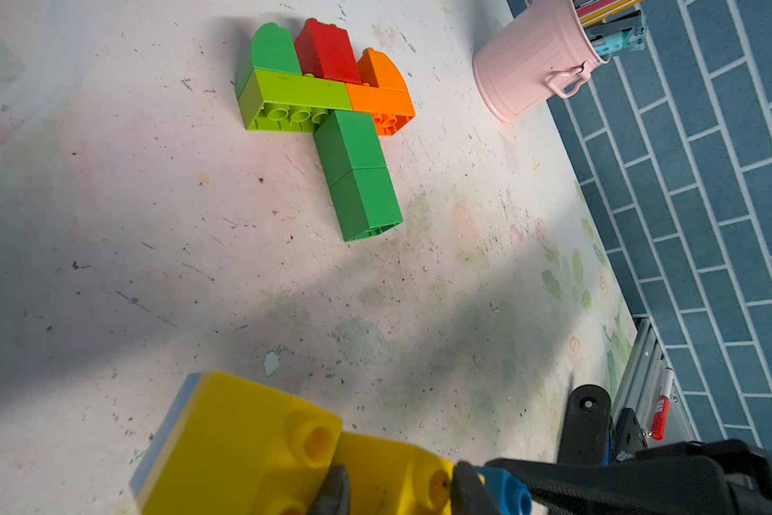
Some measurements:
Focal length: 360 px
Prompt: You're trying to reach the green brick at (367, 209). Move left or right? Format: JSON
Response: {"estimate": "left"}

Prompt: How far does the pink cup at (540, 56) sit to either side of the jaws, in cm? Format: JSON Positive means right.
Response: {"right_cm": 15.0}

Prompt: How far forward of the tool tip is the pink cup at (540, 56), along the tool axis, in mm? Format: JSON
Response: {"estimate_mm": 368}

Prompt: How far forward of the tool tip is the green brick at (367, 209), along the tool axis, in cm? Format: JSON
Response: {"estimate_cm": 16.6}

